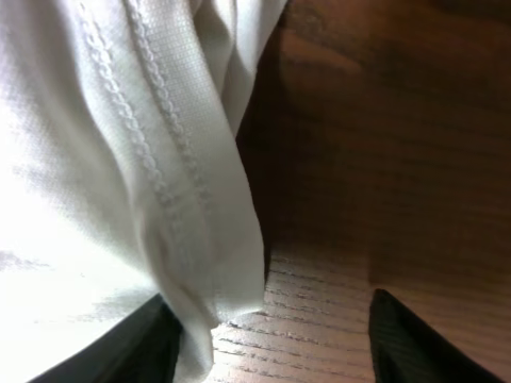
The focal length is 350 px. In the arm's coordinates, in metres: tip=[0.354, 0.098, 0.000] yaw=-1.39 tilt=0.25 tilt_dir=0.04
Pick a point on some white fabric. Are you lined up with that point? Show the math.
White fabric: at (98, 214)
Going straight down, the gripper lands at: (274, 294)
Offset right in the picture ≈ -0.048 m
Offset up in the picture ≈ 0.027 m
Picture right, in the arm's axes = (cos(yaw), sin(yaw)) = (cos(-1.39), sin(-1.39)) = (0.180, -0.984)
Picture up, in the arm's axes = (-sin(yaw), cos(yaw)) = (0.984, 0.180)
Move = offset right × picture right + offset up × picture up = -0.048 × (0.180, -0.984) + 0.027 × (0.984, 0.180) = (0.018, 0.052) m
Target = tip + move = (0.354, 0.098) + (0.018, 0.052) = (0.372, 0.150) m
Length of the move = √(0.018² + 0.052²) = 0.055 m
Lined up (within 0.02 m)? 0.055 ≥ 0.02, so no
